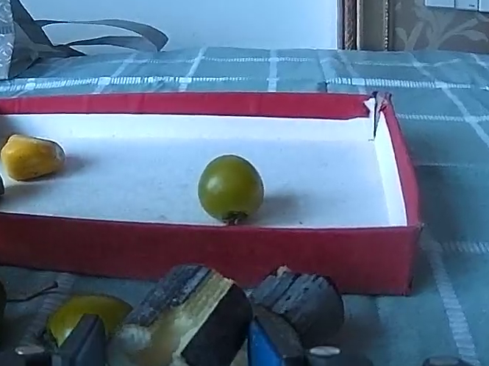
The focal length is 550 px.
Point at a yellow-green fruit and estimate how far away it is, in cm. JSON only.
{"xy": [229, 184], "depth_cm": 28.3}
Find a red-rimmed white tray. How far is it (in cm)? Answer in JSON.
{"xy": [340, 211], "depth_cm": 29.6}
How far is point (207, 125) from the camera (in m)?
0.404
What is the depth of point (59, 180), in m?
0.358
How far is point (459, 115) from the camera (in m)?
0.435
